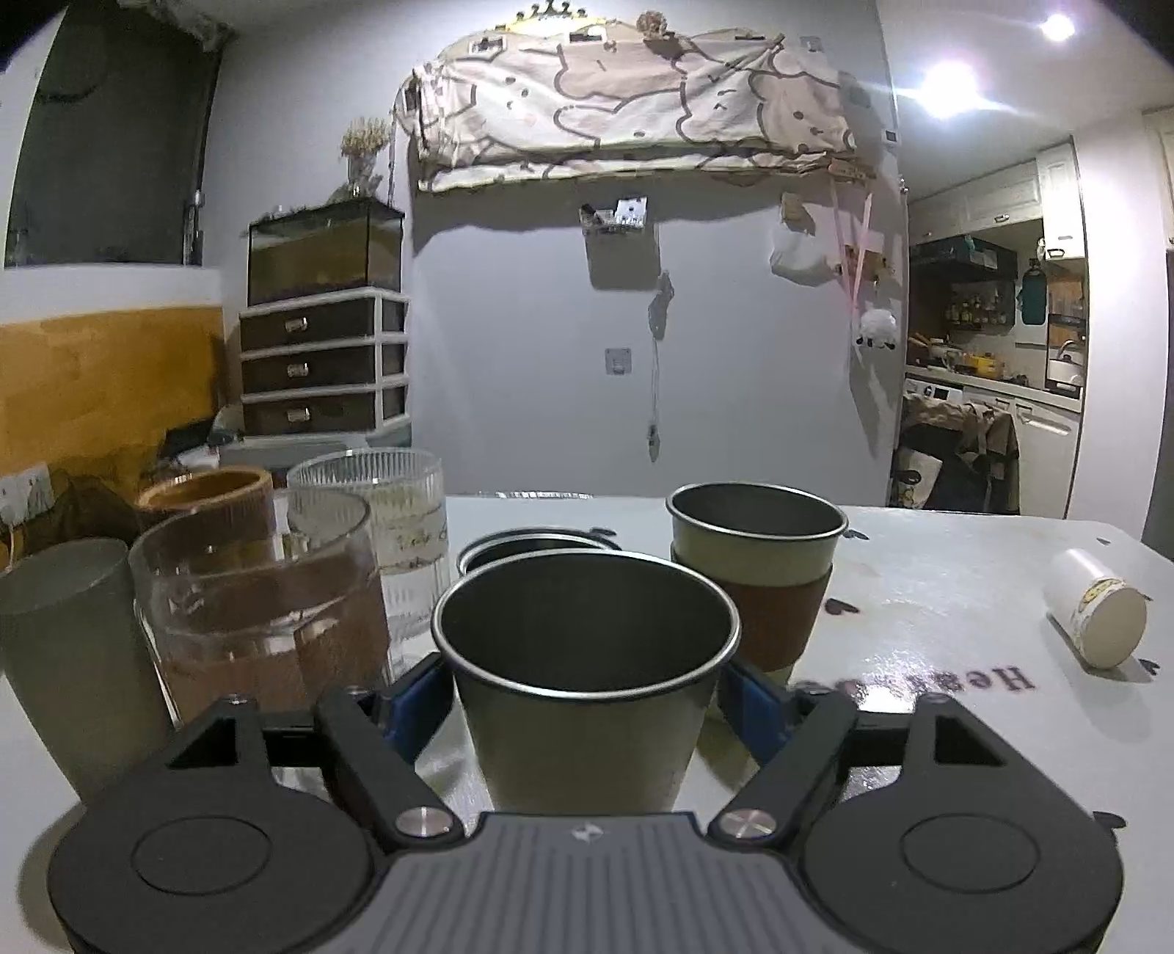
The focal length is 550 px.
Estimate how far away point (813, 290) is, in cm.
104.4
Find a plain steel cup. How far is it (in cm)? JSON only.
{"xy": [585, 660], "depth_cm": 18.3}
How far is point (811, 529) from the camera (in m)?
0.25
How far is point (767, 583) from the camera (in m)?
0.22
